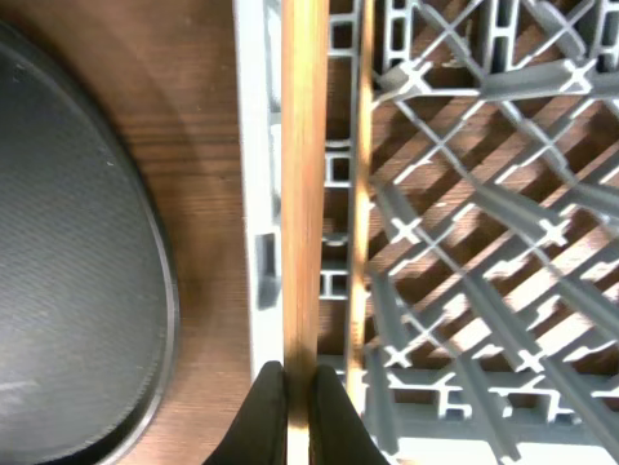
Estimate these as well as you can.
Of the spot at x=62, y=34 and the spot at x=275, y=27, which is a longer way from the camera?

spot at x=62, y=34

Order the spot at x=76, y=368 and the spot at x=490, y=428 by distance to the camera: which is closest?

spot at x=490, y=428

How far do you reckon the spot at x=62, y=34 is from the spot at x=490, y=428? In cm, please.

31.9

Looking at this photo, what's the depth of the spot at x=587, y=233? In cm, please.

24.6

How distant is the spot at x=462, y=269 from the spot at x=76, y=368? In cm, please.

27.1

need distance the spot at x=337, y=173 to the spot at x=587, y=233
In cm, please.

15.1

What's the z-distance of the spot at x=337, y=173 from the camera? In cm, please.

23.1

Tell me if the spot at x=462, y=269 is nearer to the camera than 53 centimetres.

yep

